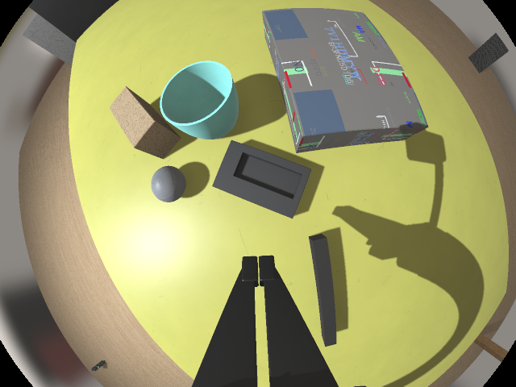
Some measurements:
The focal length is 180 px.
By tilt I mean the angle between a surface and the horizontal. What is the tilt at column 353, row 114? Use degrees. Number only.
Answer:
0
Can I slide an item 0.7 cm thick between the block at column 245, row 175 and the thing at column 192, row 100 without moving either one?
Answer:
yes
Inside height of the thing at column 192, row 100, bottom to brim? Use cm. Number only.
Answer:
6.3
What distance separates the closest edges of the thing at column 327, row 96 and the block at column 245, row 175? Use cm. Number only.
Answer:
1.6
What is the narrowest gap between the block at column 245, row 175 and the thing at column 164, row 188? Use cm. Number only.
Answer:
3.5
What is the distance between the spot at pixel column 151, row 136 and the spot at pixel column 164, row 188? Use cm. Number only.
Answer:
6.1
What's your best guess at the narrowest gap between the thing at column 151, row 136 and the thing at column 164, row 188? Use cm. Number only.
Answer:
2.3
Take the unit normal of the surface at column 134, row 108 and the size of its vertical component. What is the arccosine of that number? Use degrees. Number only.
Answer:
0
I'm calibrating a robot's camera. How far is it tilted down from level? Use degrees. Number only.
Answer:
83
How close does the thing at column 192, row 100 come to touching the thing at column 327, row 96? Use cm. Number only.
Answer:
5.1
